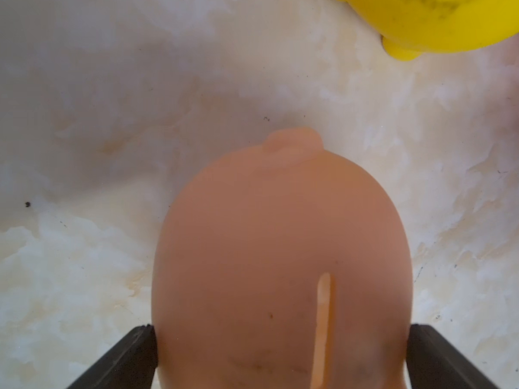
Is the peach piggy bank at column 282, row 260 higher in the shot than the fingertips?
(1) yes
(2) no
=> (1) yes
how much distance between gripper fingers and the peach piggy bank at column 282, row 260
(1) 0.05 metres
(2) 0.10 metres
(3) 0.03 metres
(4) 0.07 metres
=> (3) 0.03 metres
